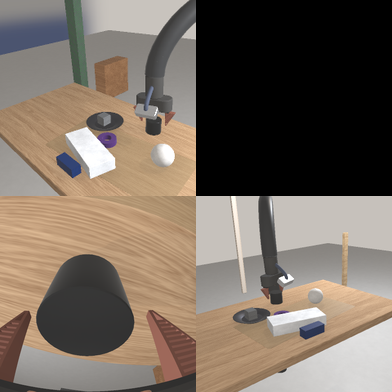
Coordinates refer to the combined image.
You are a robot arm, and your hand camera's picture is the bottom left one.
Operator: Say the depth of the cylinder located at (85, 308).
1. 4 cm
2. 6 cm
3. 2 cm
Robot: 2
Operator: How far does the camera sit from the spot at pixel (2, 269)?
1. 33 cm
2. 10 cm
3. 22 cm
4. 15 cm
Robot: 2
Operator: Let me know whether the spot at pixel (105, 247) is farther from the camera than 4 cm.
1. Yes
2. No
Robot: 1
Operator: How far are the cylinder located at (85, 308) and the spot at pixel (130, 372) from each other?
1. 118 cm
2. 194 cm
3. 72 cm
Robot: 2
